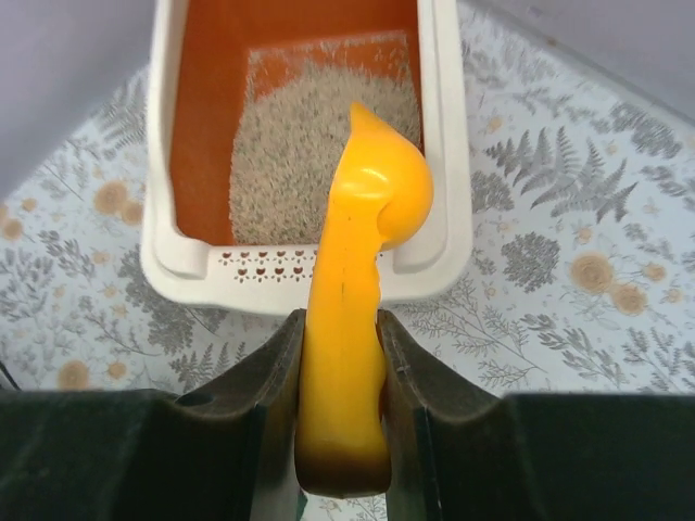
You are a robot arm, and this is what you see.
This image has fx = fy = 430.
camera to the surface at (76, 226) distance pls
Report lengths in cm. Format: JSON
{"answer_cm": 53}
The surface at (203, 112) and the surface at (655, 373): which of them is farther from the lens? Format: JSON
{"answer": "surface at (203, 112)"}
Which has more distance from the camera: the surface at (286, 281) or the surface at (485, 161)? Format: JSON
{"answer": "surface at (485, 161)"}
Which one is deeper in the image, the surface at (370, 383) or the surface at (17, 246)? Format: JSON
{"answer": "surface at (17, 246)"}
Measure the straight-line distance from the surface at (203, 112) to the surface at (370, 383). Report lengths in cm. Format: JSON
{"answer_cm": 43}
